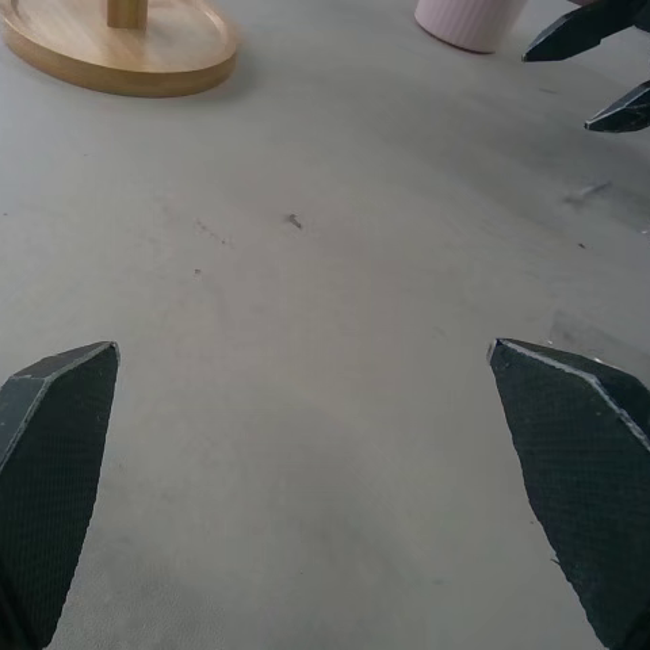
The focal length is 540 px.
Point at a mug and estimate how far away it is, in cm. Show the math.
Position in the image: (471, 20)
Edges: (421, 27), (511, 27)
Apparent size = 511 - 421 = 90 px
Actual size: about 6.2 cm
Distance = focal length * actual size / apparent size = 540 * 6.2 / 90 = 37.2 cm
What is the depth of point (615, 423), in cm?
6.8
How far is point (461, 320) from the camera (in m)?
0.19
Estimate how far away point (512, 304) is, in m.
0.20
